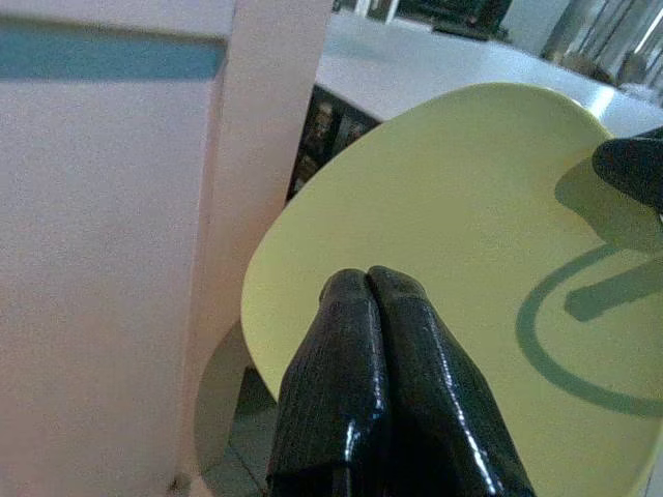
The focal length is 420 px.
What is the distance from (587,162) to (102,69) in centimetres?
29.8

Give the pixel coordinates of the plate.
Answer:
(467, 269)

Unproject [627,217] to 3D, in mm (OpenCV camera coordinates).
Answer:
(143, -15, 205)

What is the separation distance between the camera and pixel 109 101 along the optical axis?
0.954 feet

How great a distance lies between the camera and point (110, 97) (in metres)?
0.289

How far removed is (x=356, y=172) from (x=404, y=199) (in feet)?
0.145

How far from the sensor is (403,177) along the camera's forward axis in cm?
28.8

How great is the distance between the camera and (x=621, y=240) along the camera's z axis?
20.8 cm

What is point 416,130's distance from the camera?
0.286 m

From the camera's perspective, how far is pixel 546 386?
213 mm

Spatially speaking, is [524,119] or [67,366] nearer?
[524,119]

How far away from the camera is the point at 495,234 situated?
0.804 ft

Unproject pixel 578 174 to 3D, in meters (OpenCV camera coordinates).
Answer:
(0.129, -0.040, 0.222)

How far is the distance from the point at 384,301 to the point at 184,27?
28.0cm

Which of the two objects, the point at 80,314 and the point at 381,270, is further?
the point at 80,314

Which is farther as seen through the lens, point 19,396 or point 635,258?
point 19,396

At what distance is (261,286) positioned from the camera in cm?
32.1

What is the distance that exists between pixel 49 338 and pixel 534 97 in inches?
17.28
